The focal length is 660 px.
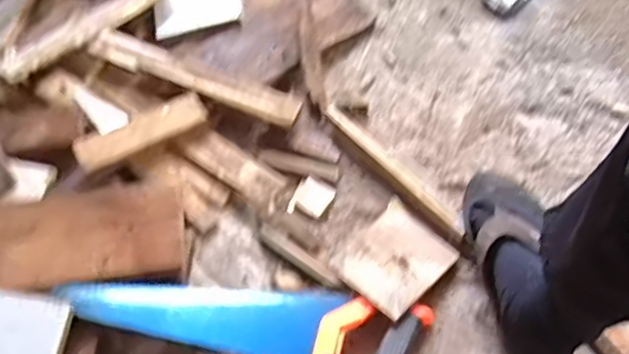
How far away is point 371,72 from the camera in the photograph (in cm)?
103.7

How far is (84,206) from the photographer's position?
2.839ft

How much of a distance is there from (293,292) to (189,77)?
0.351 m

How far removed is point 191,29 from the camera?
106.4 centimetres

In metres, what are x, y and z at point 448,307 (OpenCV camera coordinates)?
(0.172, 0.166, 0.827)

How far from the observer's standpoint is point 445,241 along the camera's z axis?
2.859ft

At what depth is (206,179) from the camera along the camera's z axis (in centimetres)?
92.9

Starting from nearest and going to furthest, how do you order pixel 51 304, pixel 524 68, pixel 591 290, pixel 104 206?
pixel 591 290 → pixel 51 304 → pixel 104 206 → pixel 524 68

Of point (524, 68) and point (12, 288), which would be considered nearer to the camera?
point (12, 288)

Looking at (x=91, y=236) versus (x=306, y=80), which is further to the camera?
(x=306, y=80)

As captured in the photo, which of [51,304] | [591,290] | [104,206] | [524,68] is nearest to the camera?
[591,290]

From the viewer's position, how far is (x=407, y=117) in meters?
0.992

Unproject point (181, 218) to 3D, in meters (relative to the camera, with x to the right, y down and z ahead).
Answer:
(-0.167, 0.052, 0.866)

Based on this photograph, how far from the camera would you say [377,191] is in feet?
2.997

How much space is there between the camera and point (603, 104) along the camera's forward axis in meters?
0.963

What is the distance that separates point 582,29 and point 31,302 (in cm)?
88.0

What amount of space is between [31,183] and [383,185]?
45.7 cm

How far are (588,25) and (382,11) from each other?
1.115 ft

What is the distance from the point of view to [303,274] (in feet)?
2.867

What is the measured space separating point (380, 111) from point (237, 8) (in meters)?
0.278

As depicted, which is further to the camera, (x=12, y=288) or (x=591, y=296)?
(x=12, y=288)

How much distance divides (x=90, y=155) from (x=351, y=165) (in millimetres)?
348

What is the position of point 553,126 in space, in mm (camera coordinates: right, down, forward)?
(359, -75, 958)
